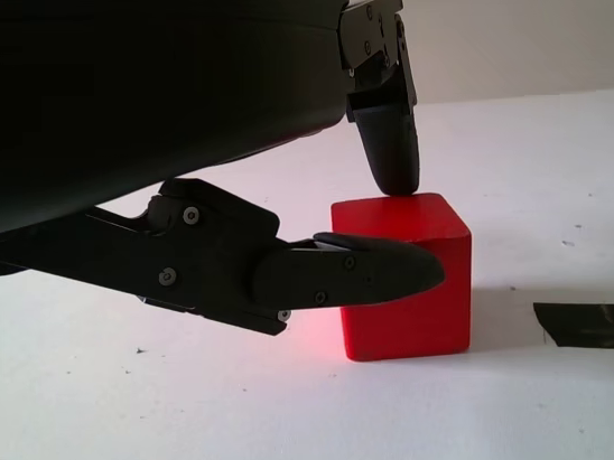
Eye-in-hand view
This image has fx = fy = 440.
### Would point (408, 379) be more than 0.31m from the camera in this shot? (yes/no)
No

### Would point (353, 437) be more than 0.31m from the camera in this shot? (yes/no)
No

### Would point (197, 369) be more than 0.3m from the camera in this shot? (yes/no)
No

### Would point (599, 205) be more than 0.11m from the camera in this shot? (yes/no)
Yes

